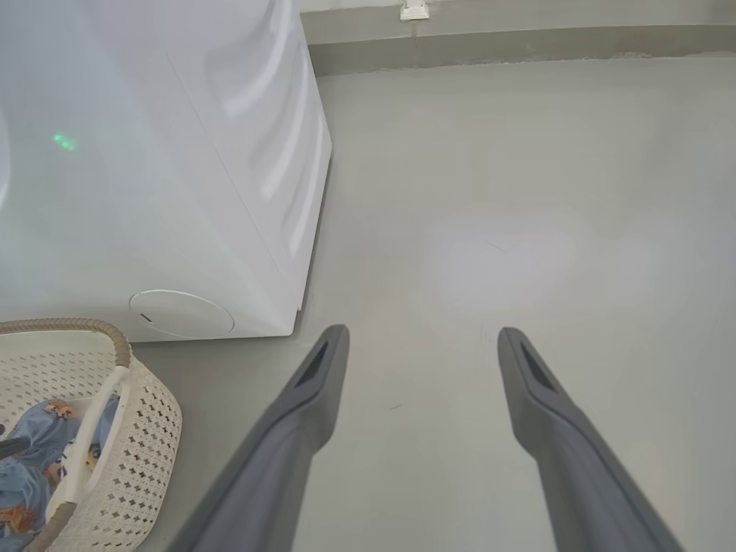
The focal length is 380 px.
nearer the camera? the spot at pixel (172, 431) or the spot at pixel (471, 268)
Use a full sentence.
The nearer to the camera, of the spot at pixel (172, 431) and the spot at pixel (471, 268), is the spot at pixel (172, 431).
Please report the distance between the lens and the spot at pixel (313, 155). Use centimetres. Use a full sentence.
From the look of it, the spot at pixel (313, 155) is 58.7 cm from the camera.
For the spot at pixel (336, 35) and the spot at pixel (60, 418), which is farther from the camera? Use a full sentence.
When the spot at pixel (336, 35) and the spot at pixel (60, 418) are compared by camera distance, the farther is the spot at pixel (336, 35).
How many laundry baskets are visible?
One
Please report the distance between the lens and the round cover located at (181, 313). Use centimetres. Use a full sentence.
The z-distance from the camera to the round cover located at (181, 313) is 43.3 cm.
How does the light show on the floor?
The floor has a soft, pale patch of reflected light on its smooth surface.
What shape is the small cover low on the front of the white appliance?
Round, appearing as an oval
